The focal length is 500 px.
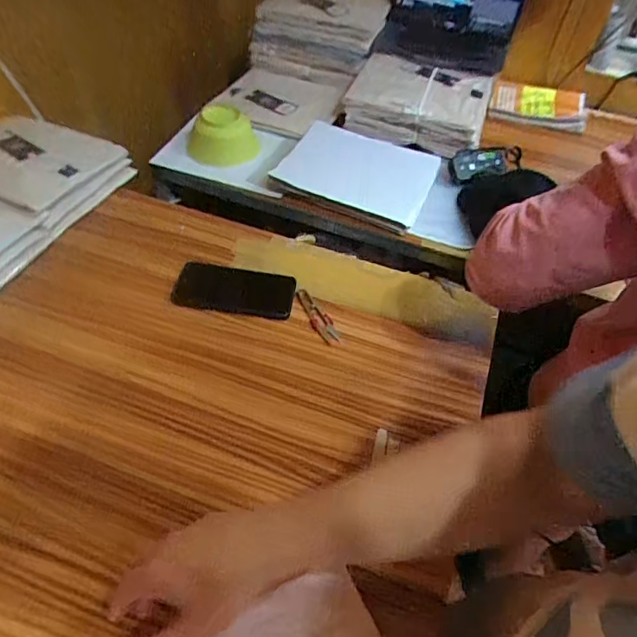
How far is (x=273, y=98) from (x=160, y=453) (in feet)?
2.413

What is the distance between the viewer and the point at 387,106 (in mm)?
925

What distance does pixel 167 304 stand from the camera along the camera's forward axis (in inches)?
27.35

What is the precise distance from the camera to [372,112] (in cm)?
91.8

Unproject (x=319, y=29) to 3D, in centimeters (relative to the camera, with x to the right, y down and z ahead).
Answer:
(0.2, -54.2, 94.5)

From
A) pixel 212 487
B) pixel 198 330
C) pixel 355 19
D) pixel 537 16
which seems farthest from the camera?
pixel 537 16

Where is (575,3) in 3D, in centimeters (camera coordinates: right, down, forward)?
(50.5, -61.9, 99.0)

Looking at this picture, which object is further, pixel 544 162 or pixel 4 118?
pixel 544 162

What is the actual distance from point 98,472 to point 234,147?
62.7 cm

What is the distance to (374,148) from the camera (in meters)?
0.946

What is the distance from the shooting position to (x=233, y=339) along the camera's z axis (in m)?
0.663

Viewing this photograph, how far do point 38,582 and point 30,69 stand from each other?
1.009 meters

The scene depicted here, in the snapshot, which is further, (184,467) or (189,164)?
(189,164)

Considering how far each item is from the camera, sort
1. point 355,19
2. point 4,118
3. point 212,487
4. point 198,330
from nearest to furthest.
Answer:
1. point 212,487
2. point 198,330
3. point 4,118
4. point 355,19

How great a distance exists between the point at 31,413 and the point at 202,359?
200 millimetres

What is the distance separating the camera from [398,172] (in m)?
1.015

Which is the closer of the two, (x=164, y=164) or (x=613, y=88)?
(x=164, y=164)

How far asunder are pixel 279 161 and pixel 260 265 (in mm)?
363

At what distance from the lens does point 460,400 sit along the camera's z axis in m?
0.633

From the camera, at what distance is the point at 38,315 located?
0.667 metres

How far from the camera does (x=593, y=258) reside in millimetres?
446

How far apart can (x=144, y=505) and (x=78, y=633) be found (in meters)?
0.119

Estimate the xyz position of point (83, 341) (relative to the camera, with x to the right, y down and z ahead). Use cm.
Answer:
(-30.3, 3.0, 64.8)
